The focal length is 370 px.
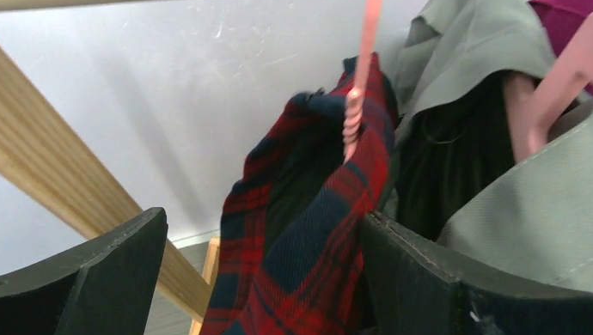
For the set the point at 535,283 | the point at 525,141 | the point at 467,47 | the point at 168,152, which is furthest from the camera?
the point at 168,152

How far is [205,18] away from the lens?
15.64 inches

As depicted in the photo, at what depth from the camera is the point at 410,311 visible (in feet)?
0.330

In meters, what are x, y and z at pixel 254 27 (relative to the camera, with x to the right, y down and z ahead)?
(-0.048, -0.159, 0.422)

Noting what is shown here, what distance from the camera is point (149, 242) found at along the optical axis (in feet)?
0.415

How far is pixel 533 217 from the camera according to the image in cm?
15.2

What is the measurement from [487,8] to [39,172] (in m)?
0.278

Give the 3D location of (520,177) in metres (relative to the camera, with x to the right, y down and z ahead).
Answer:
(0.092, 0.004, 0.159)

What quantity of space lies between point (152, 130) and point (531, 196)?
1.458 ft

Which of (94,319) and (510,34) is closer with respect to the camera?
(94,319)

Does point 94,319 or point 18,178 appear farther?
point 18,178

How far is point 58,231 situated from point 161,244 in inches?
22.06

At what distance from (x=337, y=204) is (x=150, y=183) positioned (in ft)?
1.612

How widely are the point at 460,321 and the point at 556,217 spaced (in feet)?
0.323

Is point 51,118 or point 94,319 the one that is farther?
point 51,118

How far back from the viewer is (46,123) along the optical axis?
0.671ft

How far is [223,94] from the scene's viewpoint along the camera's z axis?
476mm

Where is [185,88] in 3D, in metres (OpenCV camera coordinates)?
(-0.139, -0.099, 0.453)

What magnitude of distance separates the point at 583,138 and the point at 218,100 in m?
0.400

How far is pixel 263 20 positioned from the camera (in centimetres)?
41.8

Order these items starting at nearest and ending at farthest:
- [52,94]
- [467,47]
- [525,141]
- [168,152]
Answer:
[525,141] → [467,47] → [52,94] → [168,152]

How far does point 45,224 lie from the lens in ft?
1.837

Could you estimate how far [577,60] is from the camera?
5.84 inches
